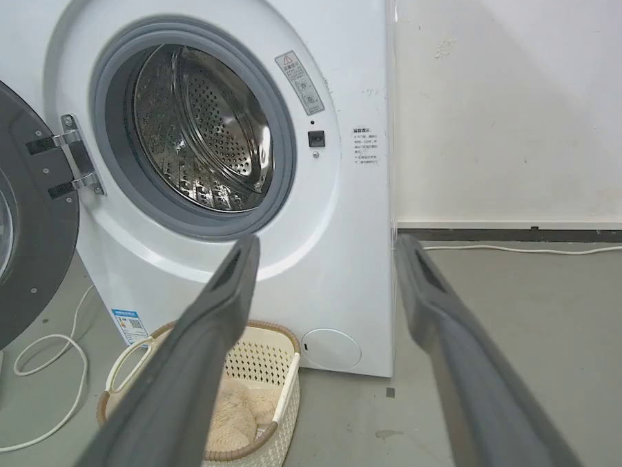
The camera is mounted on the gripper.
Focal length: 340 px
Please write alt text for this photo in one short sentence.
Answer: A gripper faces an open white front-loading washing machine with a basket holding a fluffy beige item on the floor.
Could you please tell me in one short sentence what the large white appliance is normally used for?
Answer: It is normally used for washing clothes and other laundry.
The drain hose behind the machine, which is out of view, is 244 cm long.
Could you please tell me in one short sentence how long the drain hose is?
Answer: The drain hose is 244 cm long.
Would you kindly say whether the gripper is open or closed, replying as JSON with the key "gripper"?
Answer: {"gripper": "open"}
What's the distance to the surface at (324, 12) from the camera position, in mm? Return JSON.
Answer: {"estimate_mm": 367}
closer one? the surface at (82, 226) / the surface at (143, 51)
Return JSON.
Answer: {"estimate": "surface at (143, 51)"}
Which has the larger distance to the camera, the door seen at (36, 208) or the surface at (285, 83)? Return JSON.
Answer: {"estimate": "door seen at (36, 208)"}
